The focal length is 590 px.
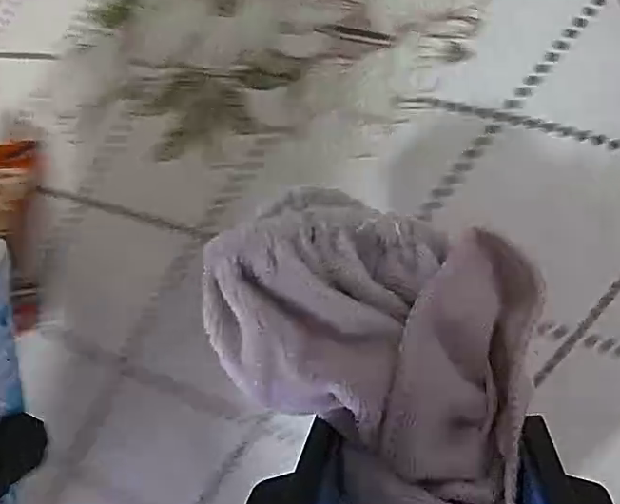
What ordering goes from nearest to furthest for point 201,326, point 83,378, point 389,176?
point 389,176, point 201,326, point 83,378

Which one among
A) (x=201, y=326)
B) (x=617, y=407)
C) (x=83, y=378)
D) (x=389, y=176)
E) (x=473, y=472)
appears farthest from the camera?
(x=83, y=378)

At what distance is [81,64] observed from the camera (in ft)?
0.645

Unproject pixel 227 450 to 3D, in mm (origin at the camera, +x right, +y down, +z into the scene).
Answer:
(-27, 60, 171)

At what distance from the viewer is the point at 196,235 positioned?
0.569 ft

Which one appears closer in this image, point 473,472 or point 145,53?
point 473,472

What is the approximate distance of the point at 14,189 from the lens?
0.205 metres

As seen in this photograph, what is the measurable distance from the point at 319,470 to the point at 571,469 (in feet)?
0.250

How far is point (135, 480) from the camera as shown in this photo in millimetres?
188

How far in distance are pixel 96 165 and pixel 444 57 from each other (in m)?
0.120

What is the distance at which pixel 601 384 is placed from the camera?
12.7cm

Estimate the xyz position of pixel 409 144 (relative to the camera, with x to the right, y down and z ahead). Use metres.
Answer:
(0.025, -0.028, 0.146)

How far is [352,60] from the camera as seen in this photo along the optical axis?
15.3cm

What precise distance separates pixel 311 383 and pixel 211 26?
0.122 meters

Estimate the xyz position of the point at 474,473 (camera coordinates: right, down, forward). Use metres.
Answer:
(0.028, 0.038, 0.093)

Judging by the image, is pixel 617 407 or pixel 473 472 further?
pixel 617 407

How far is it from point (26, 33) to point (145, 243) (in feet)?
0.378

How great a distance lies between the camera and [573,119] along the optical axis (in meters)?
0.129

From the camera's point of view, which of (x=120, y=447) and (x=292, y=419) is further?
(x=120, y=447)

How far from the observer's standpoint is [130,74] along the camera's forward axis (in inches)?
7.32

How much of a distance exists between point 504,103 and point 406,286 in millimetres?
61

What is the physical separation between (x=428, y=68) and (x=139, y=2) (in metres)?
0.108

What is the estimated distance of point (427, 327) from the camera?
9.5 centimetres
